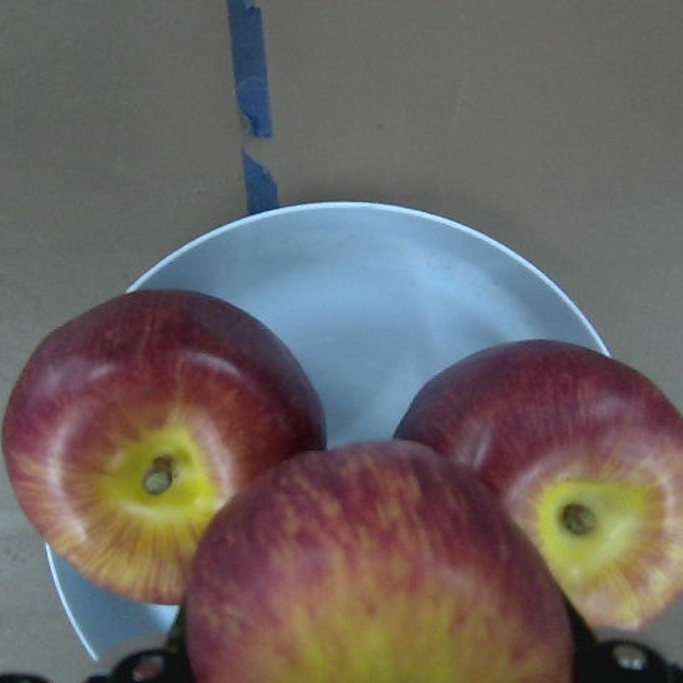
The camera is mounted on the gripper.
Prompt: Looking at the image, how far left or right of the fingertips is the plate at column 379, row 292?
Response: Right by 7 millimetres

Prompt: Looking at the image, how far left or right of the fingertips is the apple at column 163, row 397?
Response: Left by 46 millimetres

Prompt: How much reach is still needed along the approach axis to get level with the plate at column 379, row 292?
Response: 61 millimetres

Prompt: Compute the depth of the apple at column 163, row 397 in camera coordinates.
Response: 149 millimetres

